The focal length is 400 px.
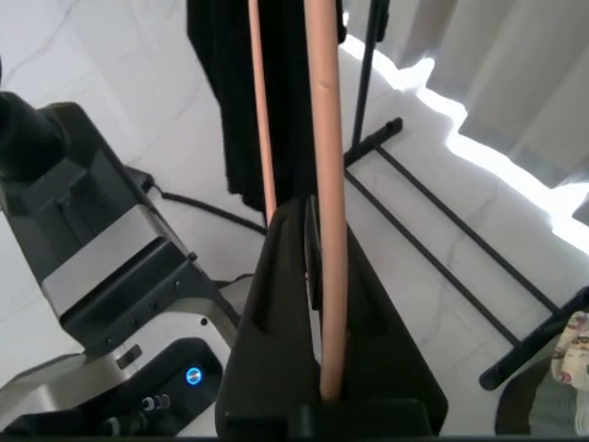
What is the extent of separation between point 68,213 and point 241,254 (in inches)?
29.80

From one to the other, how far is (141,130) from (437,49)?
1.050 meters

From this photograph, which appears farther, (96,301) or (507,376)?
(507,376)

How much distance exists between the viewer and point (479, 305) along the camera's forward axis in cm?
108.4

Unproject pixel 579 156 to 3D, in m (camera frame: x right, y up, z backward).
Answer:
(0.753, 0.171, -1.081)

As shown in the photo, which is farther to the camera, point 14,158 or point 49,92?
point 49,92

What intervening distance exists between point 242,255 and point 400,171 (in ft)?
1.843

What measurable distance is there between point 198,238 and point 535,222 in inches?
39.25

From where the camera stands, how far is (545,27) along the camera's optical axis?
0.972 metres

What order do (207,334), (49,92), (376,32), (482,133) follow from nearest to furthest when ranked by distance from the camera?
1. (207,334)
2. (376,32)
3. (482,133)
4. (49,92)

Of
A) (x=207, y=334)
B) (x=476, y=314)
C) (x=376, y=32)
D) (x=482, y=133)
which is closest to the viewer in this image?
(x=207, y=334)

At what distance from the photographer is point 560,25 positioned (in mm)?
942

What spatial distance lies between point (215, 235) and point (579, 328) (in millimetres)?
918

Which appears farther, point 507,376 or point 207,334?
point 507,376

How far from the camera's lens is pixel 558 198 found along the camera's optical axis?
46.78 inches

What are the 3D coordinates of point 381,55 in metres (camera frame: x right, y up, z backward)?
(0.317, 0.611, -1.477)

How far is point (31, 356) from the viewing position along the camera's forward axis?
1.067 meters

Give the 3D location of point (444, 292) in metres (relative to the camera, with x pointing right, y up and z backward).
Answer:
(0.410, -0.196, -1.109)

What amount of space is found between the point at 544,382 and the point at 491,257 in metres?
0.395

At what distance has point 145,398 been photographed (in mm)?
371

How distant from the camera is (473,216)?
1.203 meters

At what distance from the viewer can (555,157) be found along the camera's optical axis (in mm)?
1146

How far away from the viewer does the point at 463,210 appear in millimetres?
1213
